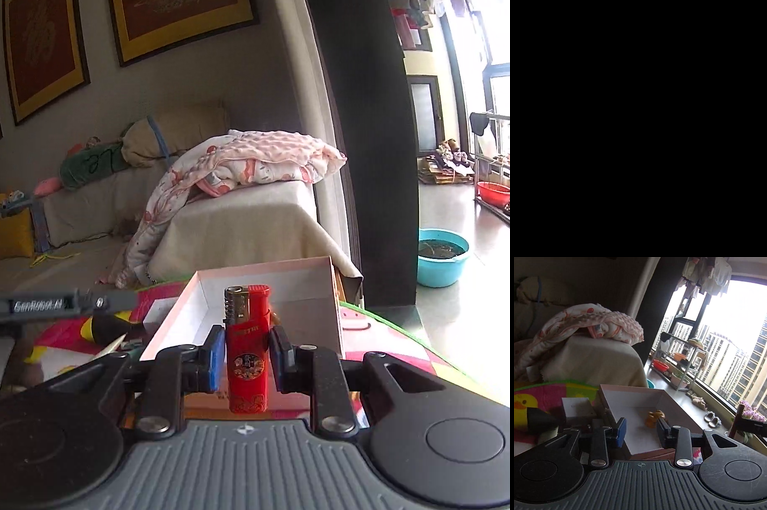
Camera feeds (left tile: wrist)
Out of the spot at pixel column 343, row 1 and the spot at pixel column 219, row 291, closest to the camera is the spot at pixel column 219, row 291.
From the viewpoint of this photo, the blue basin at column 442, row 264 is 117 cm away.
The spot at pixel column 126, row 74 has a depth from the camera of 124 cm.
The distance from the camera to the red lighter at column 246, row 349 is 12 cm.
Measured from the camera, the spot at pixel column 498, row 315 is 100 cm away.
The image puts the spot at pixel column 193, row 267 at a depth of 60 cm.
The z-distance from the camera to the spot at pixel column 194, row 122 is 112 cm.
